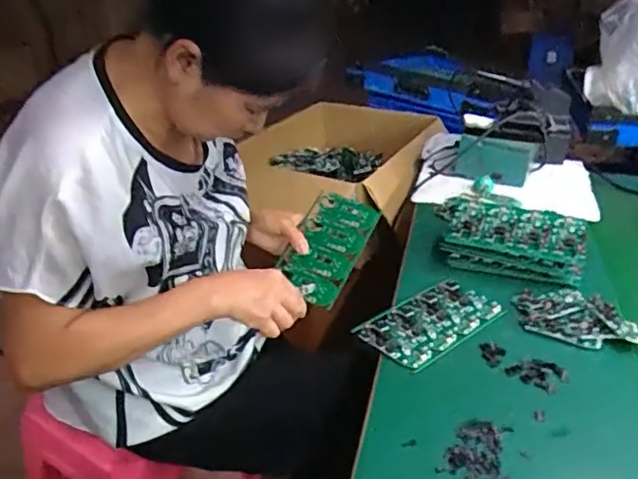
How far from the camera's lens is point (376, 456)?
1.898 ft

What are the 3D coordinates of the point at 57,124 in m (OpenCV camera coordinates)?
(-0.306, -0.134, 0.670)

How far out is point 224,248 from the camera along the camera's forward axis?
78.4 centimetres

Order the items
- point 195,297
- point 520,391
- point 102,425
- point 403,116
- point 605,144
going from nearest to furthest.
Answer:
point 520,391, point 195,297, point 102,425, point 605,144, point 403,116

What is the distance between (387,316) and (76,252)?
395mm

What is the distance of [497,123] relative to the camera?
3.695 ft

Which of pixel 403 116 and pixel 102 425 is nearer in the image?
pixel 102 425

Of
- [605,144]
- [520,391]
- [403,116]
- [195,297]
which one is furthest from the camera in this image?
[403,116]

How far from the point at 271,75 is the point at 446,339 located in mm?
393

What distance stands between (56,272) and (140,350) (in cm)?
13.5

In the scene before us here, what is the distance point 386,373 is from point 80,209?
392 millimetres

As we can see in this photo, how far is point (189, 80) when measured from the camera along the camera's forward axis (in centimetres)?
67.8

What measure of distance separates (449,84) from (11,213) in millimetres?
1213

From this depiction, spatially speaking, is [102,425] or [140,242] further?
[102,425]

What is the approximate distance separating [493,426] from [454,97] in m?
1.160

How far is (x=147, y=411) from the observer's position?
782 millimetres

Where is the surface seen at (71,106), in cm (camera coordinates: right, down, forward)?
(-29.3, -15.7, 67.8)

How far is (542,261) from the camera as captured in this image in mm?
832

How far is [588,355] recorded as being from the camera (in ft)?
2.267

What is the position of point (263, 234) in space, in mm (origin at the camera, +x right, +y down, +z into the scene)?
(-89, -8, 918)

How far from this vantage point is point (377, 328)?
74.4cm

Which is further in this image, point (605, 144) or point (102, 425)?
point (605, 144)

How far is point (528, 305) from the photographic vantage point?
2.514ft
